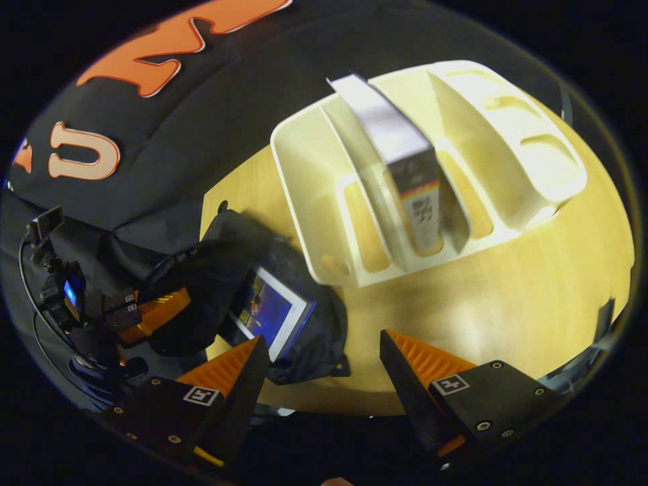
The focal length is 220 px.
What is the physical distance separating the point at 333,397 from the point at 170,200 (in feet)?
2.790

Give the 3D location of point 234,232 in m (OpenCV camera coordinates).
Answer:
(-0.184, -0.025, 0.421)

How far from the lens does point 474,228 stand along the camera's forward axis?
25.3cm

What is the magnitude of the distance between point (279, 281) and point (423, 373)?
307mm

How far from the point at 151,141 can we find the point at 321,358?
664 millimetres

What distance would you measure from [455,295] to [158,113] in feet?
2.239

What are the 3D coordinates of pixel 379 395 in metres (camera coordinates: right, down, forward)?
(0.093, 0.273, 0.257)

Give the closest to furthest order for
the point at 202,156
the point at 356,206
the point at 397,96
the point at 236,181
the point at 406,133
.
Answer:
1. the point at 406,133
2. the point at 397,96
3. the point at 356,206
4. the point at 202,156
5. the point at 236,181

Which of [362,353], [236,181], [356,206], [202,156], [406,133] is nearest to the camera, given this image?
[406,133]

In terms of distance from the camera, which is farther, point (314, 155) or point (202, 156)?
point (202, 156)

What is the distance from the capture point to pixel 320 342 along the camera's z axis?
1.008 ft

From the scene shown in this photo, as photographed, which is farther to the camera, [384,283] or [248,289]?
[248,289]

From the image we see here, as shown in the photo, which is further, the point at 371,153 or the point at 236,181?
the point at 236,181

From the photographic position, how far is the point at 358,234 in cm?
35.3

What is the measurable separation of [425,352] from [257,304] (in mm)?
329

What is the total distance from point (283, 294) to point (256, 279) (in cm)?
6.6

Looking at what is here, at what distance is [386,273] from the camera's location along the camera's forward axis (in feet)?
1.023

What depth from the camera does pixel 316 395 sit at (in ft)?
1.010

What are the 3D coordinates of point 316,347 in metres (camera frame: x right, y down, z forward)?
(-0.009, 0.188, 0.307)

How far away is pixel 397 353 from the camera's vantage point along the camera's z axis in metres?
0.107

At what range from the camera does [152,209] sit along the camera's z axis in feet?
2.126

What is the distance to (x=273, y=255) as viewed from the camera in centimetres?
37.7

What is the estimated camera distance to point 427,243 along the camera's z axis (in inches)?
9.68
